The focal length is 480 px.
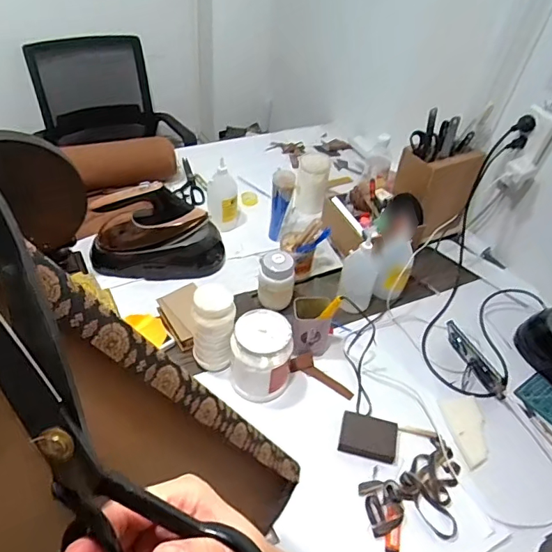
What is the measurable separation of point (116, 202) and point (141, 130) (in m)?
1.195

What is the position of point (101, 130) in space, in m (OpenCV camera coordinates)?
(-0.751, -0.625, 2.067)

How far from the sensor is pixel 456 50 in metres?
1.216

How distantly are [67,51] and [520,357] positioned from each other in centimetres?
184.7

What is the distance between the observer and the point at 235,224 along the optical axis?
4.183 ft

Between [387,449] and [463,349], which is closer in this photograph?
[387,449]

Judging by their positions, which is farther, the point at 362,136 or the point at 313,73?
the point at 313,73

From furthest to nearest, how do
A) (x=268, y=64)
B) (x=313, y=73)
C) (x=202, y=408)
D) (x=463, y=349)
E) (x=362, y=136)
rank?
(x=268, y=64) > (x=313, y=73) > (x=362, y=136) > (x=463, y=349) > (x=202, y=408)

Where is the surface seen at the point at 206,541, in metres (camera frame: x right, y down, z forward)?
(-0.031, 0.120, 0.216)

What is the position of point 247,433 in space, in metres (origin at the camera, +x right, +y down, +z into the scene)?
(-0.024, 0.129, 0.394)

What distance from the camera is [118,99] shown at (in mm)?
2023

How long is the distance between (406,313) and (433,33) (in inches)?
30.98

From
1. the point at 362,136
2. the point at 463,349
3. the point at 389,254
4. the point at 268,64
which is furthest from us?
the point at 268,64

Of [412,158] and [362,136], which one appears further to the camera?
[362,136]

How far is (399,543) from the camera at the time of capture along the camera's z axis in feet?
2.415

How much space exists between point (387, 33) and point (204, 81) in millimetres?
902

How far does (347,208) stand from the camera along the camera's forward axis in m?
1.220

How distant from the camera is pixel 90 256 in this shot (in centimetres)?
110.0

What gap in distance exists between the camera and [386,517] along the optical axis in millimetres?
761

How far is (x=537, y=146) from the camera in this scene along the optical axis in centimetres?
101.4

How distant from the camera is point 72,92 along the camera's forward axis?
1909 millimetres

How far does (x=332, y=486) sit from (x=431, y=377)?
1.048 ft

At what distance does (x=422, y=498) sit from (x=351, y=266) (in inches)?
18.44
